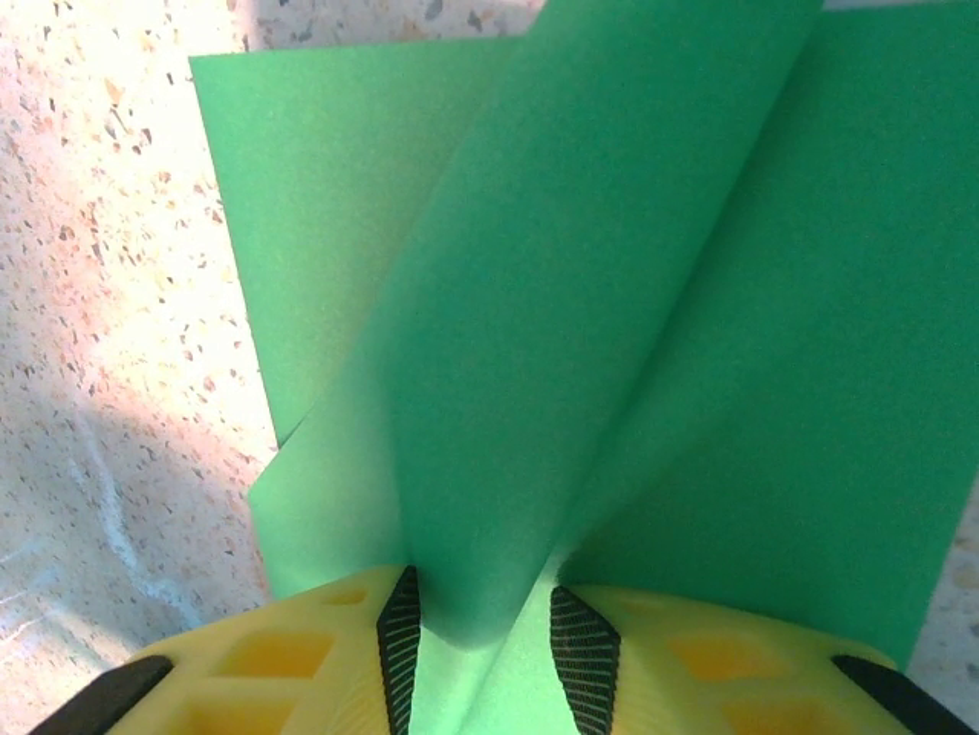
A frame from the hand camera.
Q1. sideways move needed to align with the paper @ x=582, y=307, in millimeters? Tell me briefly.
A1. 9 mm right to line up with the paper @ x=582, y=307.

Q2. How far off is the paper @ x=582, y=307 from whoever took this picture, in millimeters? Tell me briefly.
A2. Estimated at 68 mm.

